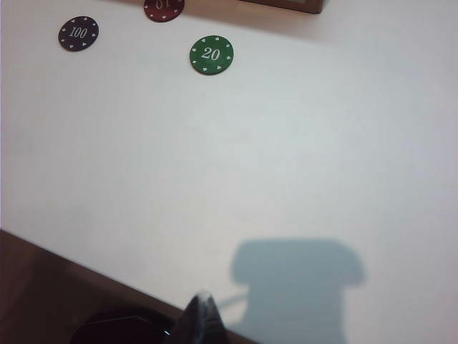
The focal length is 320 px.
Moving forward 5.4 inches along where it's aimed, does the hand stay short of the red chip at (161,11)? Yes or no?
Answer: yes
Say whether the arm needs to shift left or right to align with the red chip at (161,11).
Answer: It's left for the red chip at (161,11).
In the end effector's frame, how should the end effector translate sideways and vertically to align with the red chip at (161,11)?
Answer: The gripper should go 2.5 inches to the left and 1.9 inches up.
